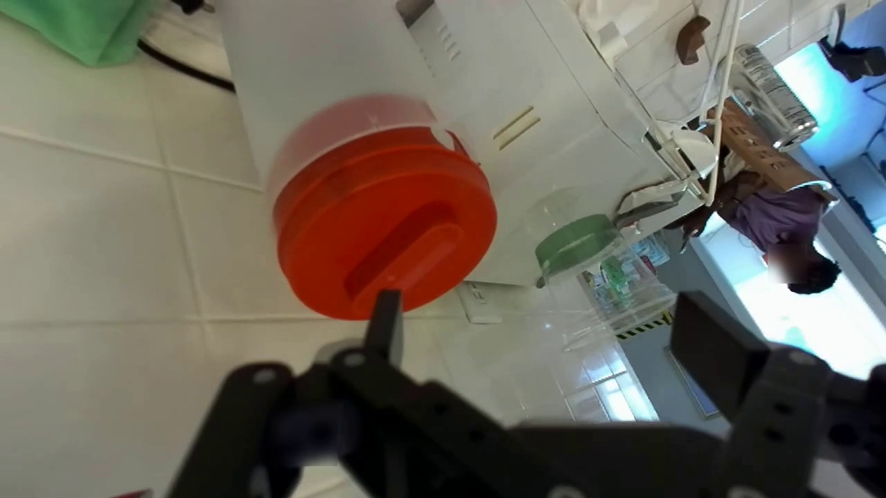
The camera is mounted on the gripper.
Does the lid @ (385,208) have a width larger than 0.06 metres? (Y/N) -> Y
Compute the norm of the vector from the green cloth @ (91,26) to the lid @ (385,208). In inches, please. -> Roughly 9.0 inches
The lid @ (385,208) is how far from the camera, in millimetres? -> Roughly 233 millimetres
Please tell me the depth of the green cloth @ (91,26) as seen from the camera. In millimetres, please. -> Roughly 305 millimetres
